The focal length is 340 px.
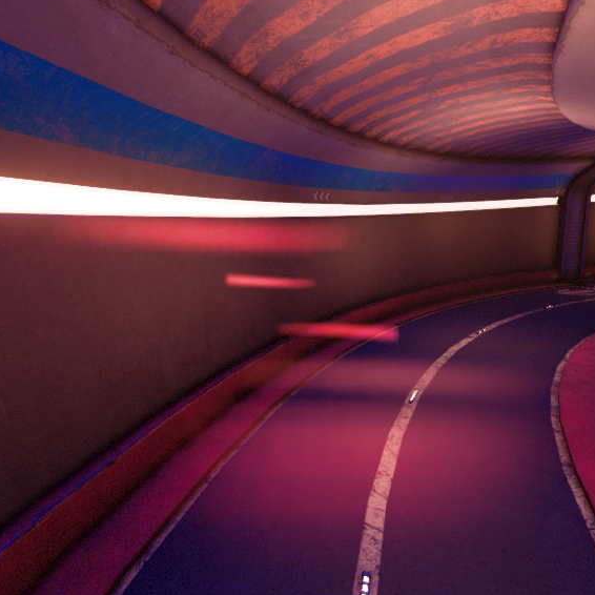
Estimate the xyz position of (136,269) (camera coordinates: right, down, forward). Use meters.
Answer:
(-4.98, -0.85, 10.42)

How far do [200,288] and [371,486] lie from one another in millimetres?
8911

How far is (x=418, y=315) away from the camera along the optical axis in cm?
2552

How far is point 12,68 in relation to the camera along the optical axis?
6096 mm

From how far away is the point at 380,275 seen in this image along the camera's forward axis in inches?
1011

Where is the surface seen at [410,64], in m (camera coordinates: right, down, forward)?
(3.72, -7.66, 11.19)

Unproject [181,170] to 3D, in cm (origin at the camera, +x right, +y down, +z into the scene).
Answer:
(-385, -418, 1124)

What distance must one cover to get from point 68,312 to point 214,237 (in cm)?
645

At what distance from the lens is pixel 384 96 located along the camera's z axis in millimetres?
13535

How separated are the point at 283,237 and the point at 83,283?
1061 cm

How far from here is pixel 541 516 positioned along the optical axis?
7836 mm

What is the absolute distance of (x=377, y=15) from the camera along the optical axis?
8472mm

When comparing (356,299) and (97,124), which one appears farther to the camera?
(356,299)

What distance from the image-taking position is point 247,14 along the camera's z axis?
7799 millimetres

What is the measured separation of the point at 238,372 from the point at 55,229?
856 centimetres

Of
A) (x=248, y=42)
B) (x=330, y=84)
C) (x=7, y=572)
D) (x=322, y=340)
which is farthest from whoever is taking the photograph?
(x=322, y=340)

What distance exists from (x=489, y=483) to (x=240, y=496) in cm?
677

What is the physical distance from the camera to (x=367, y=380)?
1564 cm

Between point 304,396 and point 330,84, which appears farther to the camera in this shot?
point 304,396

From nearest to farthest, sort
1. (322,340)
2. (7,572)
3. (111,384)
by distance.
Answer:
(7,572), (111,384), (322,340)

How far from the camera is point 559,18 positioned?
8230 mm

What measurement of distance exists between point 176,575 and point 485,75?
1747cm

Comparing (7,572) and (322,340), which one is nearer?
(7,572)
